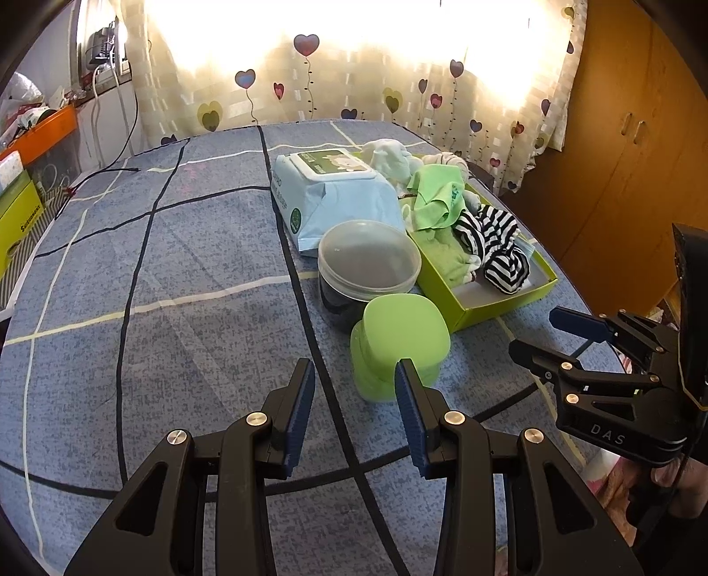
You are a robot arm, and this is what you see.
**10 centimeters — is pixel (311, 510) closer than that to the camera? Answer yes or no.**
no

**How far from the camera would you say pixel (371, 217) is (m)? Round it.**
0.22 meters

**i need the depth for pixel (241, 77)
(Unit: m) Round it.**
0.40 meters

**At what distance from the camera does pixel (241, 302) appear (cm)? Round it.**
21 centimeters

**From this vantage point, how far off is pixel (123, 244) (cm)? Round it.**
23 centimeters

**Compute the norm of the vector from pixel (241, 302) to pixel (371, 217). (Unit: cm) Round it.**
13 centimeters

